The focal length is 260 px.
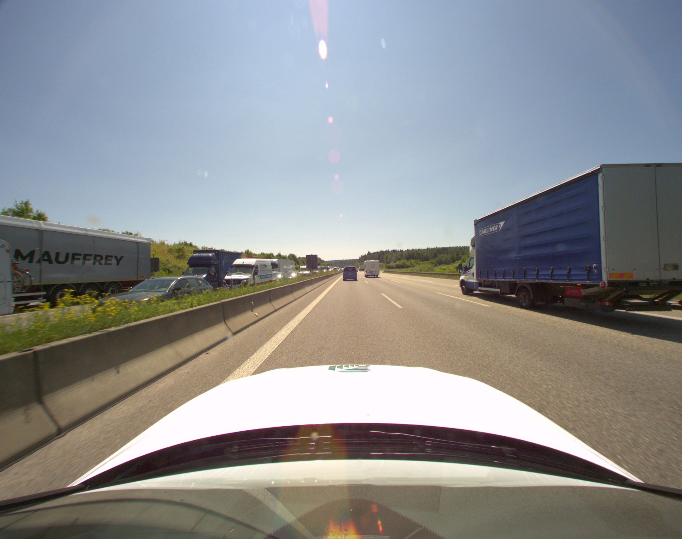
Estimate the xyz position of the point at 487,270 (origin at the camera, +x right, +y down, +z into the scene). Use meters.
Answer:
(6.44, 0.12, 11.58)

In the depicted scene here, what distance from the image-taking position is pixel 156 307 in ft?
13.8

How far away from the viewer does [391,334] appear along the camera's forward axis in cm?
581

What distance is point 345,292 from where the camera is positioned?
1617cm

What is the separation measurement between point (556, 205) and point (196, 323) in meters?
10.1

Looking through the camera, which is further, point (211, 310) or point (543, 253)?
point (543, 253)

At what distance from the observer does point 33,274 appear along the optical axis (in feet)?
28.5

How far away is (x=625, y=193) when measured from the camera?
18.9ft

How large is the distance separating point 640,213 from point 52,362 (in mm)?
9910

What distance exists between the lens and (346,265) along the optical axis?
32.1 m

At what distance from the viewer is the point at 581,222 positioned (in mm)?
6903

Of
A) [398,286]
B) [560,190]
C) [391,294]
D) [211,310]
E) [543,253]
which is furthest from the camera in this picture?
[398,286]

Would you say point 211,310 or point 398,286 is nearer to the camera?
point 211,310

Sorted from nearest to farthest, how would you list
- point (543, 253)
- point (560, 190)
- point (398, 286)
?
1. point (560, 190)
2. point (543, 253)
3. point (398, 286)

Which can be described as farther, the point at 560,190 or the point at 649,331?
the point at 560,190

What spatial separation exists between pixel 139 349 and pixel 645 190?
9705mm

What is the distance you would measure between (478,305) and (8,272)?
15707 mm

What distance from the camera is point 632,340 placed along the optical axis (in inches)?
199

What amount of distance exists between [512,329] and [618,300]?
342 centimetres

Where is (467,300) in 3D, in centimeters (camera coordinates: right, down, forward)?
(544, 143, 1144)

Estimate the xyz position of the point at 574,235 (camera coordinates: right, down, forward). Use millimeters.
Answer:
(6345, -888, 7085)

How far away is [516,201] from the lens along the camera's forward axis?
9.48 meters

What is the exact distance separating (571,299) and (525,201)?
3.49m
